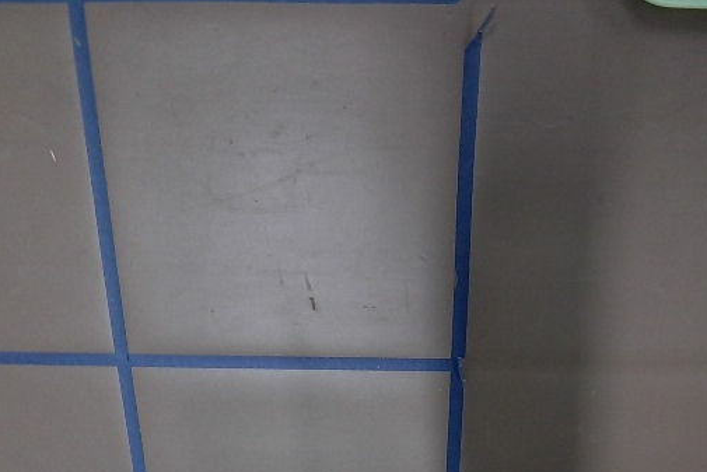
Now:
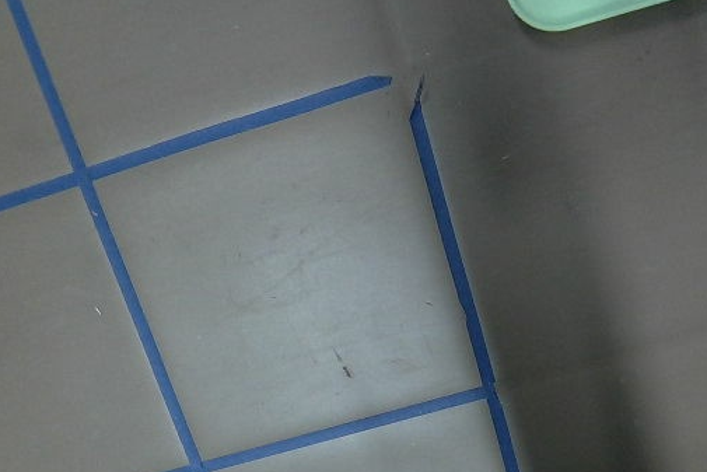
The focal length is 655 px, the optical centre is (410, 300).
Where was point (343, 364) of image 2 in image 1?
[311, 295]
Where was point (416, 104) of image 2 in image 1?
[477, 35]
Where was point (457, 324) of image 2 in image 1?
[444, 287]
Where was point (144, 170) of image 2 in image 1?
[149, 11]
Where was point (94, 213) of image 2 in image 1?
[76, 42]
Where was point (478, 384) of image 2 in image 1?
[446, 355]
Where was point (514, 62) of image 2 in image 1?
[598, 24]
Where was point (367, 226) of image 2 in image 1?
[382, 153]
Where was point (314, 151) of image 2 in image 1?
[349, 52]
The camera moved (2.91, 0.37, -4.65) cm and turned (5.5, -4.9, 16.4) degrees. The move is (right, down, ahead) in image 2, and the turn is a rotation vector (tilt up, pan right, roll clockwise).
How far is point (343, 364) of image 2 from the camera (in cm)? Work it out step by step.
Same point in image 1: (311, 295)
Lens distortion: small
Corrected for the turn = (311, 295) rotated by (-5.5, 4.9, -16.4) degrees = (378, 377)
Parallax in x = 378 − 343 = 35 px
Pixels from centre = 378 − 410 = -32 px
Depth = (focal length × move right − pixels from centre × move ahead) ÷ parallax = (655 × 2.91 − (-32) × (-4.65)) ÷ 35 = (1906.05 − 148.8) ÷ 35 = 1757.25 ÷ 35 = 50.2 cm
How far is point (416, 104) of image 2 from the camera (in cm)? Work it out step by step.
Same point in image 1: (477, 35)
Lens distortion: small
Corrected for the turn = (477, 35) rotated by (-5.5, 4.9, -16.4) degrees = (463, 88)
Parallax in x = 463 − 416 = 47 px
Pixels from centre = 463 − 410 = 53 px
Depth = (focal length × move right − pixels from centre × move ahead) ÷ parallax = (655 × 2.91 − 53 × (-4.65)) ÷ 47 = (1906.05 − (-246.45)) ÷ 47 = 2152.5 ÷ 47 = 45.8 cm
